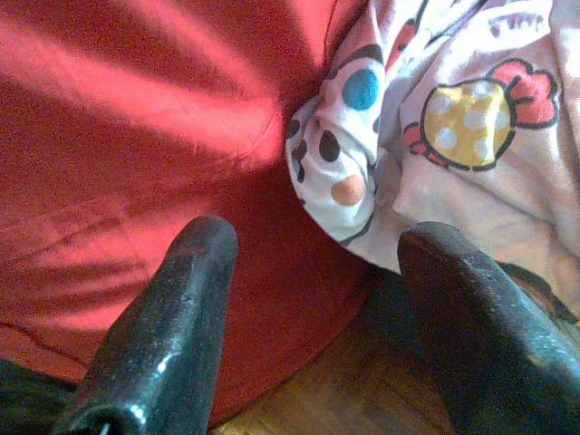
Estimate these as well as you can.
Compare the depth of the spot at pixel column 496, row 339 and the spot at pixel column 22, row 344; which is closer to the camera? Answer: spot at pixel column 496, row 339
How much larger is the depth of the spot at pixel column 337, row 216 than that of the spot at pixel column 241, row 53 in centimeters? No need to be exact. Answer: 10
Depth check: which is nearer the camera, the spot at pixel column 151, row 91 or the spot at pixel column 540, row 18? Answer: spot at pixel column 151, row 91
Roughly how far is the spot at pixel column 568, row 170 from the spot at pixel column 337, row 216 in the actual scene in centimeters? No need to be exact. Answer: 15
What's the distance to the spot at pixel column 568, row 170 from the camera position in centimeters? No need to be exact. Answer: 23
